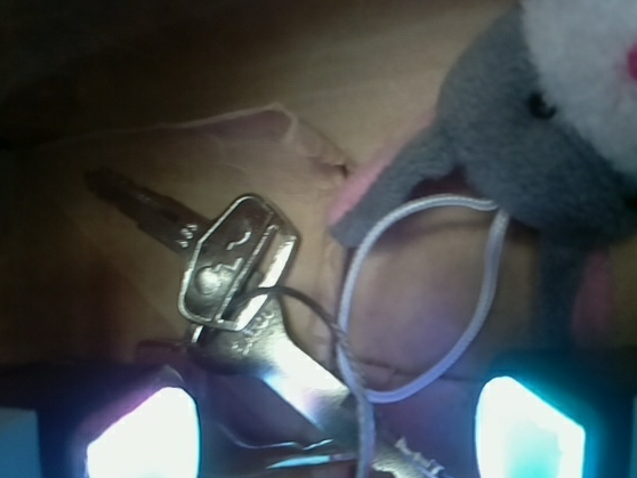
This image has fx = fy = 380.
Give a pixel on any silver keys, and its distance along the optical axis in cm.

(244, 268), 8.0 cm

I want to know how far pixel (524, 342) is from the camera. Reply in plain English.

The range from the camera to pixel (524, 342) is 6.8 cm.

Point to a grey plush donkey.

(573, 124)

